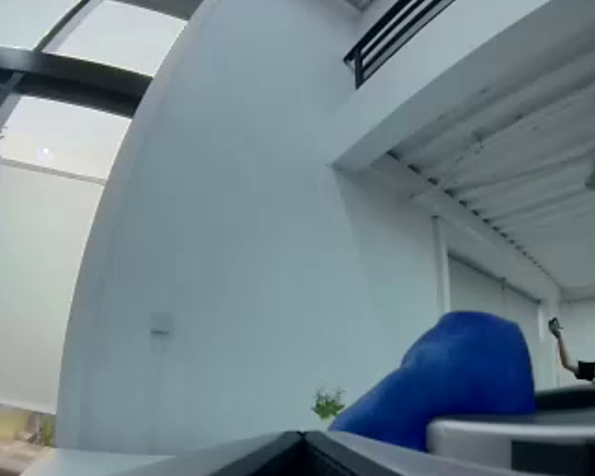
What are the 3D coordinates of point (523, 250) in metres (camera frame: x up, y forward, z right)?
(-0.049, 2.937, 2.790)

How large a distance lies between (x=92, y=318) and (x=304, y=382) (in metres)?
0.986

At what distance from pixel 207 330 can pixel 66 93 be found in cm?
175.4

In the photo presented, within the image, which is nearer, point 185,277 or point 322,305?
point 185,277

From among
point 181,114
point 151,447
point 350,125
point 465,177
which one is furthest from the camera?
point 465,177

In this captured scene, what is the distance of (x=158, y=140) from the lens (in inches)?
50.97

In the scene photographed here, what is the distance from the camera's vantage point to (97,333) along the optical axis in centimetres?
89.8

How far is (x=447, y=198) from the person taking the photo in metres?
2.285

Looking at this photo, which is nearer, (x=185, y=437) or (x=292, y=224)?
(x=185, y=437)

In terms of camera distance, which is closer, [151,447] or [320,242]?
[151,447]

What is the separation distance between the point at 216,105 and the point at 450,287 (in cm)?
240.6

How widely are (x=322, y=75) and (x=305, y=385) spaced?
221.0cm

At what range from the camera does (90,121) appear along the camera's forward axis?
58.84 inches

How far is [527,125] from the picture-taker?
1518mm

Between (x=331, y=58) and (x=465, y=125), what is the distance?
128.9 centimetres

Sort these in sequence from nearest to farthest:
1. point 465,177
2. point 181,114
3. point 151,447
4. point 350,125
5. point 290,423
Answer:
point 151,447, point 290,423, point 181,114, point 350,125, point 465,177

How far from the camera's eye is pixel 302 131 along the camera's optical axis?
5.891 ft

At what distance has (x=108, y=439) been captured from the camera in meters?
0.764

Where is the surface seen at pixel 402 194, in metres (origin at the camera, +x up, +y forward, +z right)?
(0.351, 2.106, 0.804)

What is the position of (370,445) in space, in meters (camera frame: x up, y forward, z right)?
(-0.072, 0.080, 0.027)

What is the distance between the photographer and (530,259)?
310.5 cm

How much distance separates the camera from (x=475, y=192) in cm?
222.6

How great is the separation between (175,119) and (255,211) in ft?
2.108
